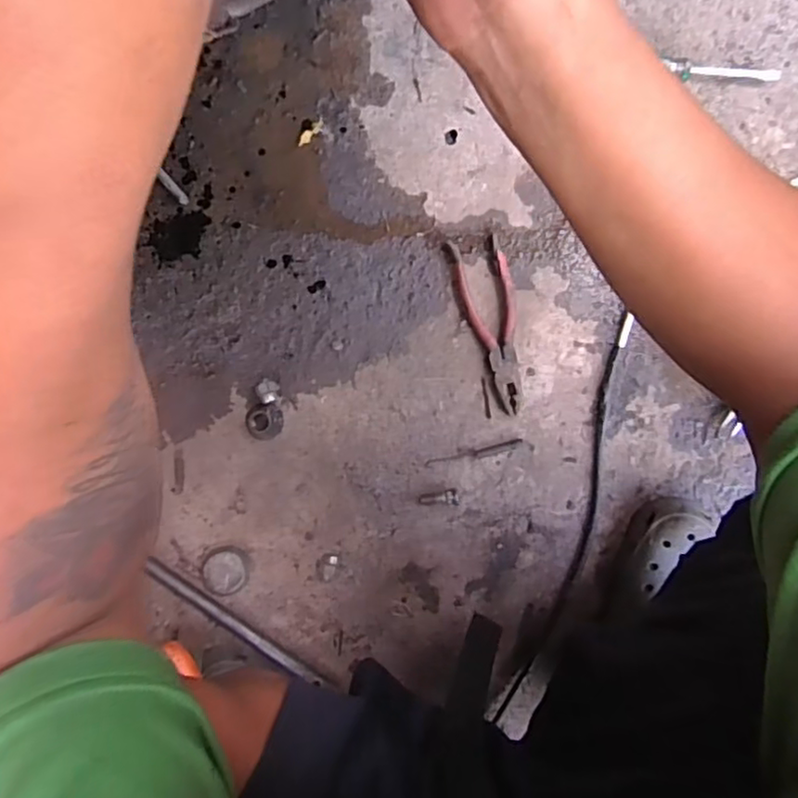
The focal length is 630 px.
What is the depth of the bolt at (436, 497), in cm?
67.1
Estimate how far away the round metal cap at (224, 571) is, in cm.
67.7
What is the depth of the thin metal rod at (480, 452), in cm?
68.1
